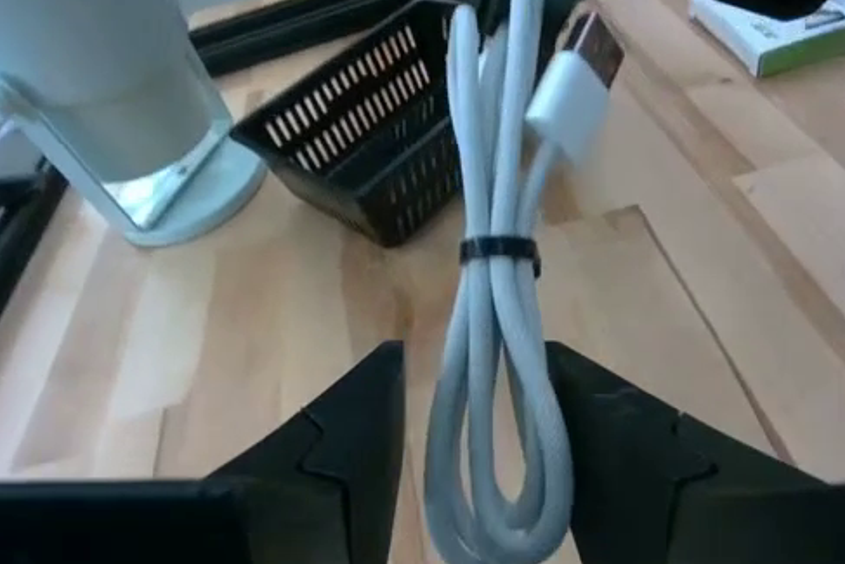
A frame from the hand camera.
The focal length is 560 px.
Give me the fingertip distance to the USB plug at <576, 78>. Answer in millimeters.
58
